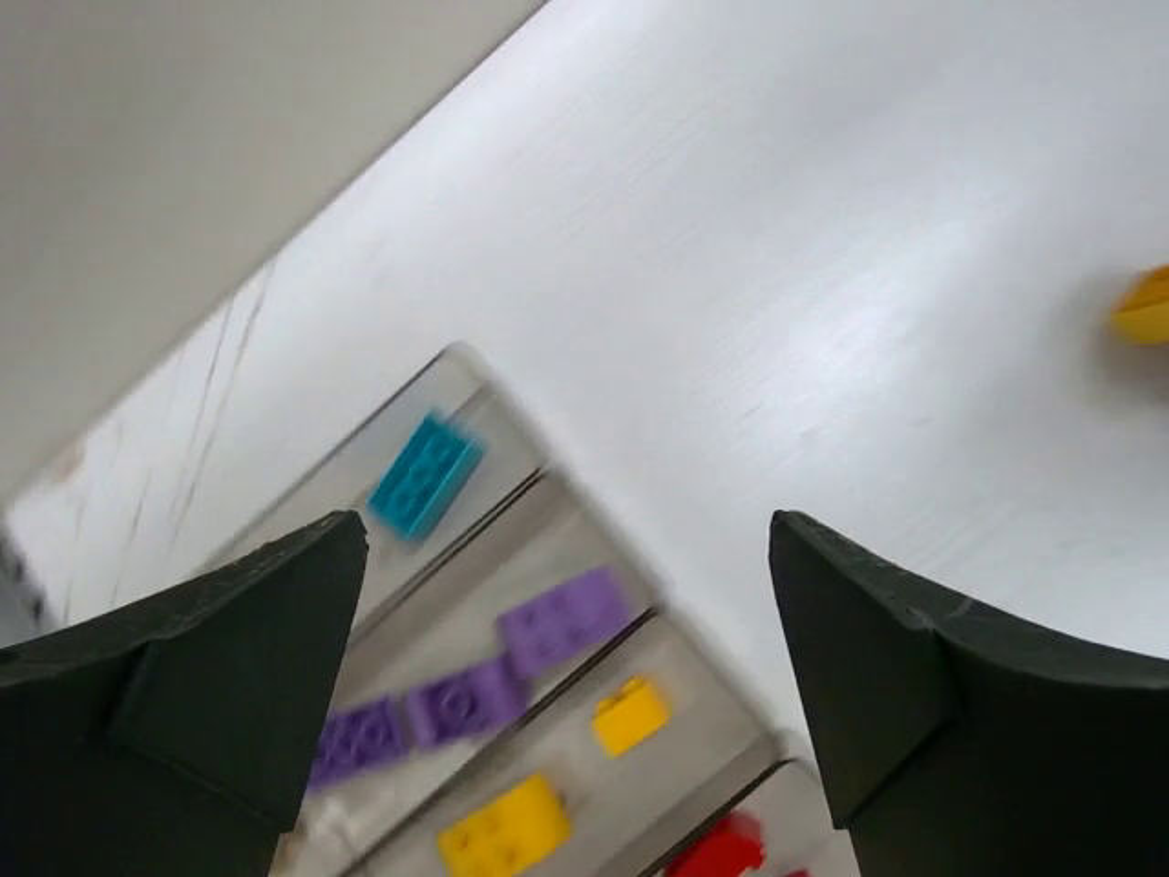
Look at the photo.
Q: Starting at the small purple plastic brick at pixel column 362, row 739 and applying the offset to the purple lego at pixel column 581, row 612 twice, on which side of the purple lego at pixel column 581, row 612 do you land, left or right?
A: right
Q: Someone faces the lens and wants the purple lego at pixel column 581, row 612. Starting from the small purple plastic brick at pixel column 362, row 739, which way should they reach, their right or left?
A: left
